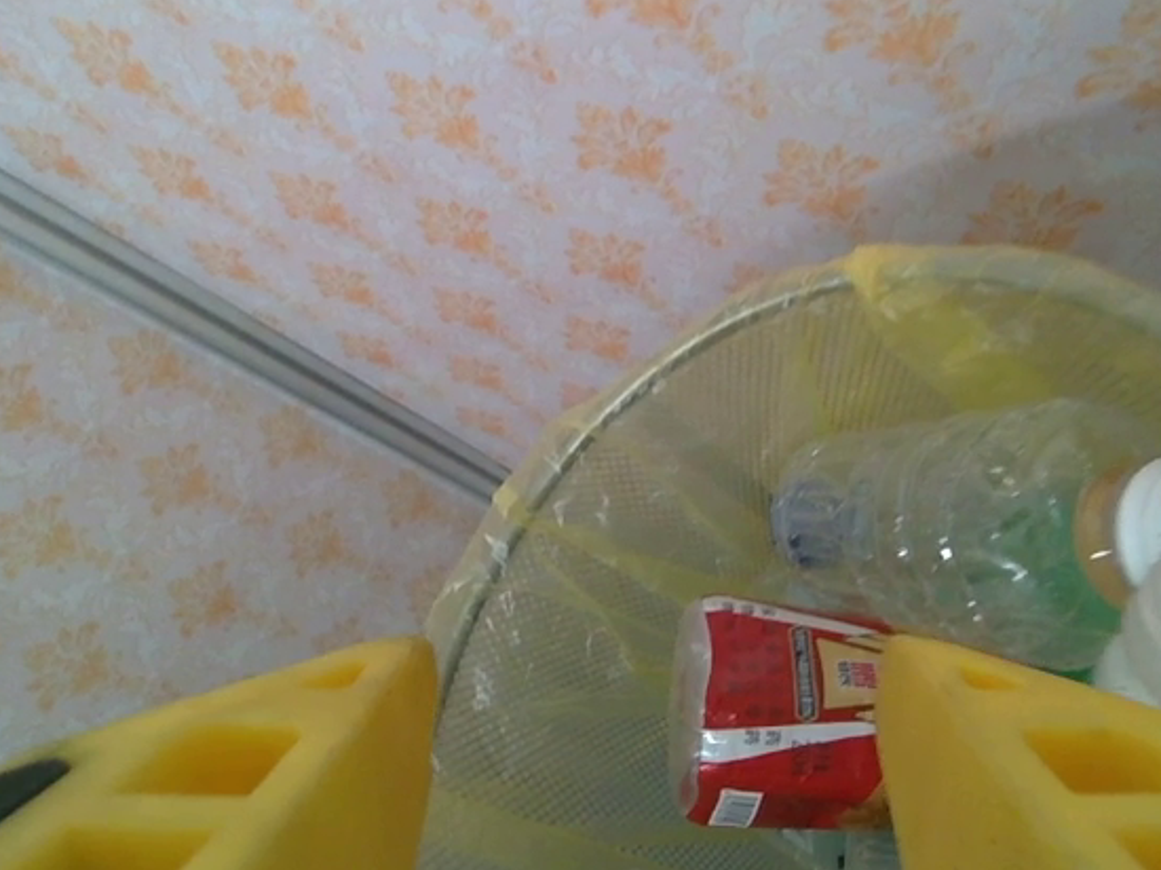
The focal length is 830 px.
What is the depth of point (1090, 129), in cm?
31.5
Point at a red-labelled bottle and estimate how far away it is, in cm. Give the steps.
Location: (786, 742)
Opposite edges: (775, 828), (778, 608)
Size in the image = √((778 − 775)² + (828 − 608)²) = 220 px
Actual size ≈ 6.0 cm
Distance from the camera = focal length × actual size / size in the image = 830 × 6.0 / 220 = 22.6 cm
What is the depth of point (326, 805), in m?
0.063
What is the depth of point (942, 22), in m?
0.294
